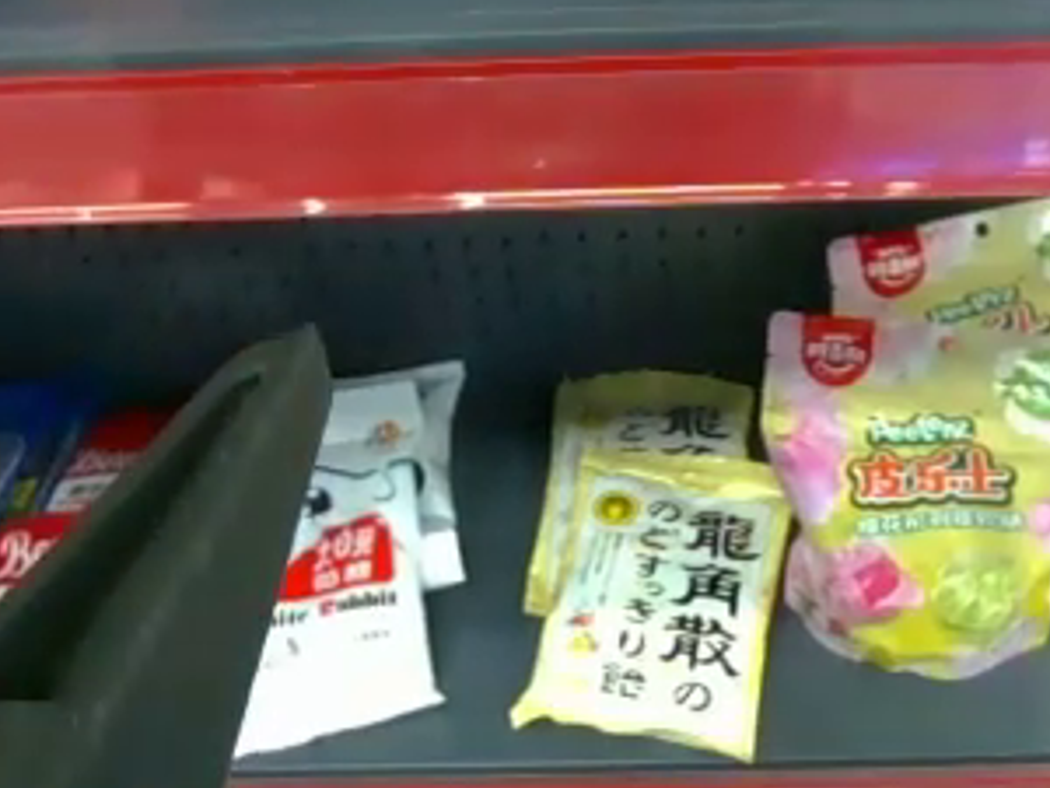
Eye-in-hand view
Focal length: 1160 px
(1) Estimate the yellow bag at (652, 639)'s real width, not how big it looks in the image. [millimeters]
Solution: Approximately 121 mm.
